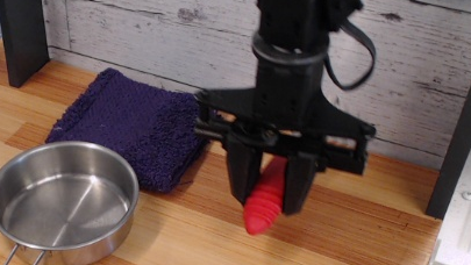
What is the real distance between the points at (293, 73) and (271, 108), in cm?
2.6
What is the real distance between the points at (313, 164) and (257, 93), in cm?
5.2
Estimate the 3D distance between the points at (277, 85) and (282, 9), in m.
0.043
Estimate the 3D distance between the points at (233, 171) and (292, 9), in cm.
11.2
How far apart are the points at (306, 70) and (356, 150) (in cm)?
6.0
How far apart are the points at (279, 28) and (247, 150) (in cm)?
7.9
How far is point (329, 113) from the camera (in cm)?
39.6
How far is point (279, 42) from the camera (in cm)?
35.9
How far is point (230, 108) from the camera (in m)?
0.402
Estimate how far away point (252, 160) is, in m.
0.429
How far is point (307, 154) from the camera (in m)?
0.395
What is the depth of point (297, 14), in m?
0.343
